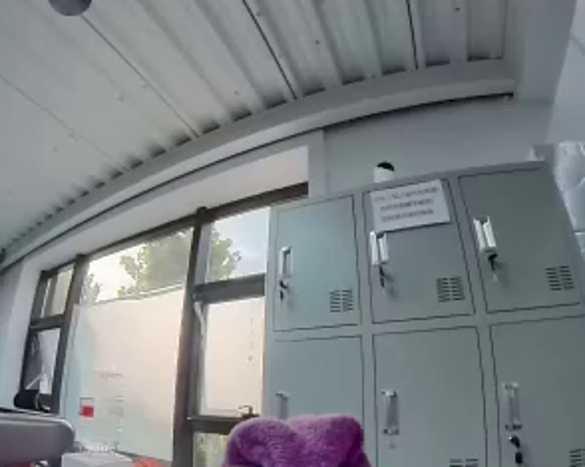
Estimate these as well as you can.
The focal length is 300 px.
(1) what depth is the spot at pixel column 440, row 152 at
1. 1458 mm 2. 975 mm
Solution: 1.
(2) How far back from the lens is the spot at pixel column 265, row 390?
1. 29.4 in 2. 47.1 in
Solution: 1.
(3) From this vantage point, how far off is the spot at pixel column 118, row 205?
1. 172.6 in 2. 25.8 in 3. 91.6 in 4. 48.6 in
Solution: 3.
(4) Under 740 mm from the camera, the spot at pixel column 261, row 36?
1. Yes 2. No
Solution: 2.
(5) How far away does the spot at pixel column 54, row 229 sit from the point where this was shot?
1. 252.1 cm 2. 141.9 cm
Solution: 1.
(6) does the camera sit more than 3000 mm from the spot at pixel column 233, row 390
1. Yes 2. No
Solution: 2.
